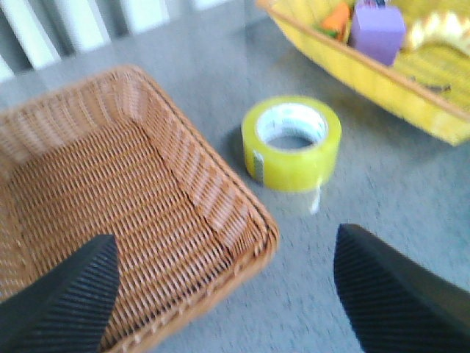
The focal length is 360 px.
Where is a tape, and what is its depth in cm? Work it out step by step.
Pixel: (299, 169)
Endpoints: (243, 135), (337, 151)
Apparent span = sqrt((337 - 243)^2 + (151 - 135)^2) = 95 px
True span: about 10.5 cm
Depth = focal length * true span / apparent span = 360 * 10.5 / 95 = 39.8 cm
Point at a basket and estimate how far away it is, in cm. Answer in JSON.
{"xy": [101, 157], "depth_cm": 44.6}
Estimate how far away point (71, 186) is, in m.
0.420
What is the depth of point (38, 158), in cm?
45.3
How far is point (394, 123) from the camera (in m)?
0.459
